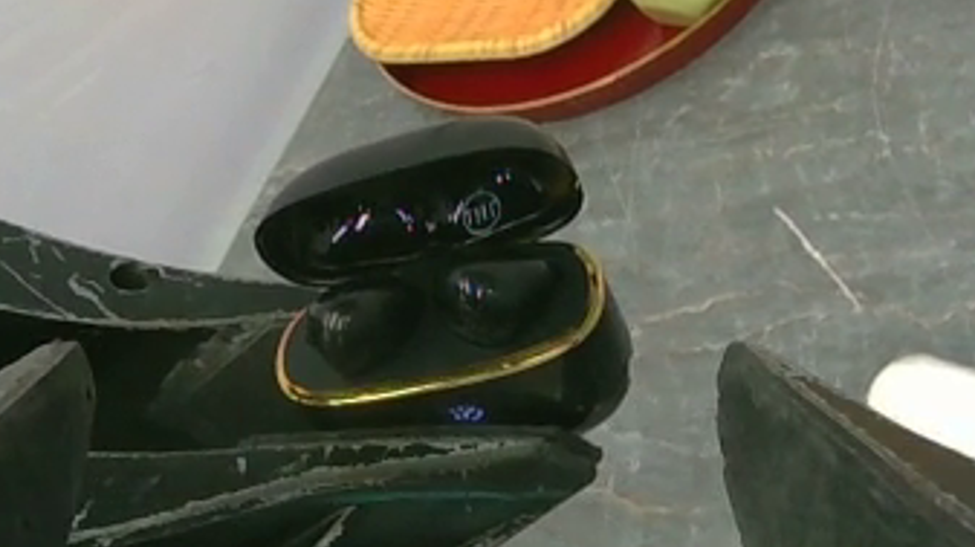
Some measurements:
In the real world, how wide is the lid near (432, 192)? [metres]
Approx. 0.019 meters
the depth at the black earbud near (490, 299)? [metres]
Approx. 0.166 meters
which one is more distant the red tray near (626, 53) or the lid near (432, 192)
The red tray
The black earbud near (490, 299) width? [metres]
Approx. 0.015 meters
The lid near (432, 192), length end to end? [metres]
Approx. 0.051 meters
